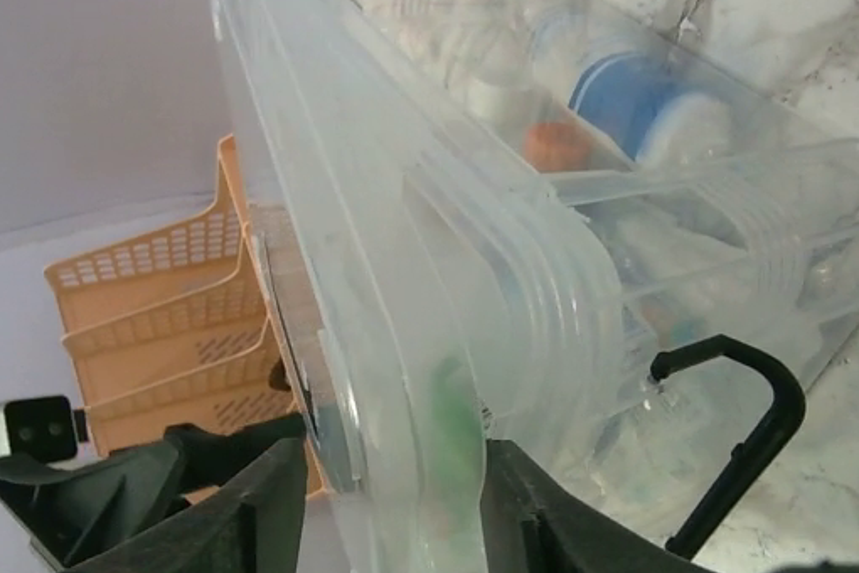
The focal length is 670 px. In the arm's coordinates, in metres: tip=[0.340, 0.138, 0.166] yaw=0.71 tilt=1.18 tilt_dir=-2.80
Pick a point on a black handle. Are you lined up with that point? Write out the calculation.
Black handle: pixel (782, 420)
Going straight down, the gripper lands at: (394, 450)
Offset right in the image ≈ 0.030 m
Offset up in the image ≈ 0.002 m
Image right, in the arm's axes = (cos(yaw), sin(yaw)) = (cos(0.71), sin(0.71)) = (0.758, 0.652)
Image up, in the arm's axes = (-sin(yaw), cos(yaw)) = (-0.652, 0.758)
Move = offset right × image right + offset up × image up = 0.030 × (0.758, 0.652) + 0.002 × (-0.652, 0.758) = (0.021, 0.021) m
New position = tip + move = (0.340, 0.138) + (0.021, 0.021) = (0.361, 0.159) m
Length of the move = √(0.021² + 0.021²) = 0.030 m
Lined up (within 0.02 m)? 0.030 ≥ 0.02, so no
